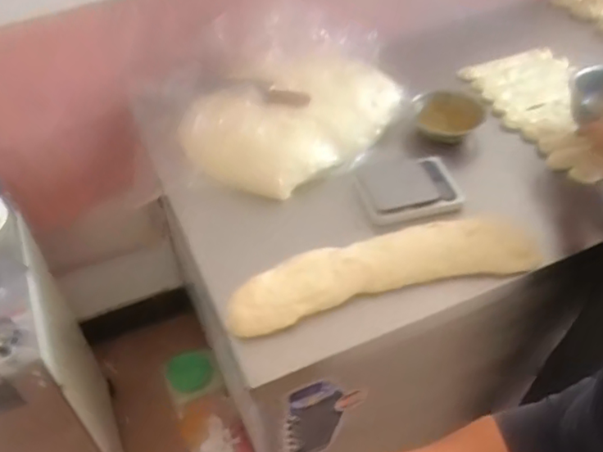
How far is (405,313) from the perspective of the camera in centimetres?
91.4

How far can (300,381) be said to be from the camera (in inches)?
34.43

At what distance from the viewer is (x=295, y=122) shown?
114.4 cm

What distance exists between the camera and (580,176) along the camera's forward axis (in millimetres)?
1043

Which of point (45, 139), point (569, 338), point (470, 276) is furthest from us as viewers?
point (45, 139)

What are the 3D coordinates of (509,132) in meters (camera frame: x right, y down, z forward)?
(0.419, -0.189, 1.148)

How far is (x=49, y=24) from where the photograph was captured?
121.7 centimetres

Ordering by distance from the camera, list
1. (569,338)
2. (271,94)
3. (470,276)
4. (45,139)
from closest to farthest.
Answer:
(470,276)
(569,338)
(271,94)
(45,139)

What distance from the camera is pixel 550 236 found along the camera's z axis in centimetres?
100.7

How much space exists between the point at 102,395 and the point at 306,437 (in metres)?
0.689

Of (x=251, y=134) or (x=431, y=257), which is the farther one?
(x=251, y=134)

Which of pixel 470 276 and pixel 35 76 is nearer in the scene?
pixel 470 276

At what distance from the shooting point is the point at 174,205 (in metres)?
1.210

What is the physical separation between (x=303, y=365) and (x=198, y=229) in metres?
0.459

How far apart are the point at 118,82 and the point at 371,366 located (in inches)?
34.43

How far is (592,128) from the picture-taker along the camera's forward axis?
956 mm

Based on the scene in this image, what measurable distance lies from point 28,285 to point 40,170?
1.396ft

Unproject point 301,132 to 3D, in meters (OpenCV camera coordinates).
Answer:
(0.001, -0.187, 1.134)

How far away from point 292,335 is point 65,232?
824 mm

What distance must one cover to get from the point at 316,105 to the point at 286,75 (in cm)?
22.7

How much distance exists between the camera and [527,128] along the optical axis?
1.138 metres

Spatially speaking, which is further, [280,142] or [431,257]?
[280,142]

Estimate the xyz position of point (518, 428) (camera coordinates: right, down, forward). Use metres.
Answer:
(0.171, 0.160, 0.450)
